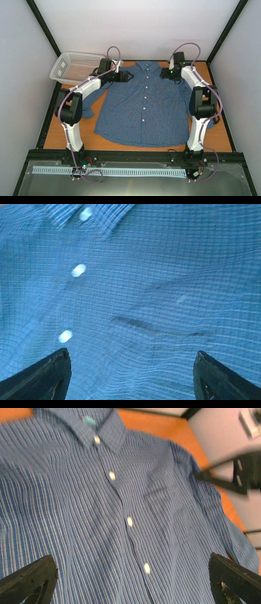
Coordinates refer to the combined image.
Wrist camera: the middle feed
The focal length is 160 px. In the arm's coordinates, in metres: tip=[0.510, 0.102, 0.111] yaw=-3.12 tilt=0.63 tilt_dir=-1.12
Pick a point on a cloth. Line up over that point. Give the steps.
Cloth: at (163, 285)
Going straight down, the gripper lands at: (155, 336)
Gap right in the picture ≈ 0.010 m
Gap up in the picture ≈ 0.054 m
Picture right, in the arm's axes = (cos(yaw), sin(yaw)) = (cos(-3.12), sin(-3.12)) = (-1.000, -0.022)
Picture up, in the arm's axes = (-sin(yaw), cos(yaw)) = (0.022, -1.000)
Move = gap right × picture right + gap up × picture up = 0.010 × (-1.000, -0.022) + 0.054 × (0.022, -1.000) = (-0.009, -0.054) m
Goal = tip + move = (0.510, 0.102) + (-0.009, -0.054) = (0.501, 0.048) m
Distance to move = √((-0.009)² + (-0.054)²) = 0.055 m
Lined up before the move (within 0.02 m)? 0.055 ≥ 0.02, so no
